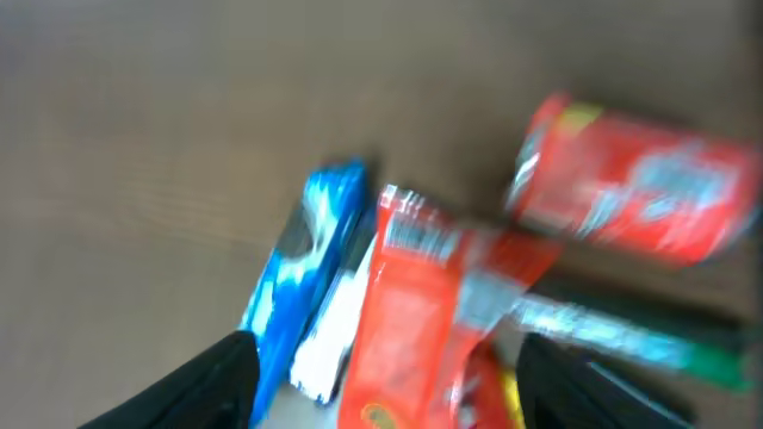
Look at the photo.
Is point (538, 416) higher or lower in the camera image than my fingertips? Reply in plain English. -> Point (538, 416) is lower in the camera image.
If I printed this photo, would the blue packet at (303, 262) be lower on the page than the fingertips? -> No.
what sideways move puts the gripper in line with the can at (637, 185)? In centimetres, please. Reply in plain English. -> Just about 12.4 centimeters right.
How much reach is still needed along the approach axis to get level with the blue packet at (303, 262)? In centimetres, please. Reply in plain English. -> 13.2 centimeters along the approach axis.
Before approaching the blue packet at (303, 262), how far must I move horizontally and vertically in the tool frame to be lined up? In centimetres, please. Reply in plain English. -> The gripper should go 5.0 centimeters left and 6.0 centimeters down.
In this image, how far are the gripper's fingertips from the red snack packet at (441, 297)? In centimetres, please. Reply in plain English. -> I'd put it at 12.2 centimeters.
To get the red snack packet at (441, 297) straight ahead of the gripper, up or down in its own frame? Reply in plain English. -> The gripper should go down.
